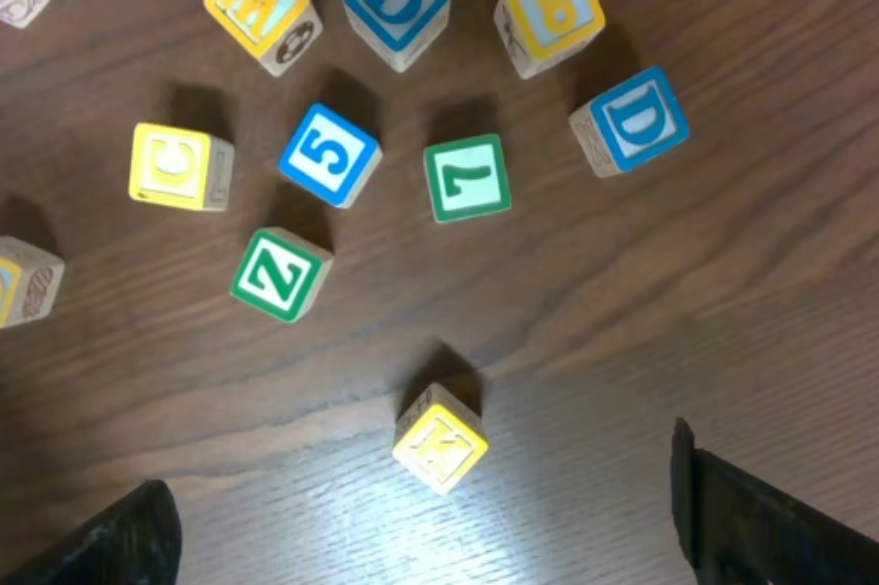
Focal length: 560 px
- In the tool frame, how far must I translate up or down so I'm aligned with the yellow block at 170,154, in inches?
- 1.4in up
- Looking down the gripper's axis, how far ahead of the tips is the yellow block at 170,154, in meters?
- 0.153m
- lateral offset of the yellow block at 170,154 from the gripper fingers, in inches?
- 3.8in left
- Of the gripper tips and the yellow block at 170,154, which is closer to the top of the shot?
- the yellow block at 170,154
